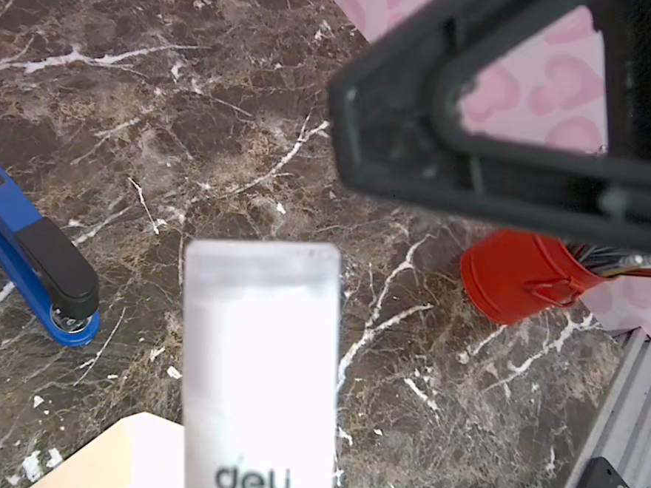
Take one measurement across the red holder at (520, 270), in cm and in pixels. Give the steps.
True span ≈ 10.7 cm
Opposite edges: (465, 288), (572, 257)
Span in the image = √((572 − 465)² + (288 − 257)²) = 111 px
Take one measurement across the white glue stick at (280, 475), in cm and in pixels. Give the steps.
True span ≈ 2.2 cm
Opposite edges: (186, 474), (332, 476)
Span in the image = √((332 − 186)² + (476 − 474)²) = 146 px
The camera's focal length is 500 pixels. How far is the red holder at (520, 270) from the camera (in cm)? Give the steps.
Depth = focal length × true span / span in the image = 500 × 10.7 / 111 = 48.2 cm
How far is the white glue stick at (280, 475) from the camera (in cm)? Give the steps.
Depth = focal length × true span / span in the image = 500 × 2.2 / 146 = 7.5 cm
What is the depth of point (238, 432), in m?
0.071
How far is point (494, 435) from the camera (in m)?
0.469
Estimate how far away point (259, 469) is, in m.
0.071
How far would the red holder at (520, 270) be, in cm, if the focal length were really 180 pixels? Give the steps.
Depth = focal length × true span / span in the image = 180 × 10.7 / 111 = 17.4 cm
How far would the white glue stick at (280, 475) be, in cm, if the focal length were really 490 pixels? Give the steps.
Depth = focal length × true span / span in the image = 490 × 2.2 / 146 = 7.4 cm
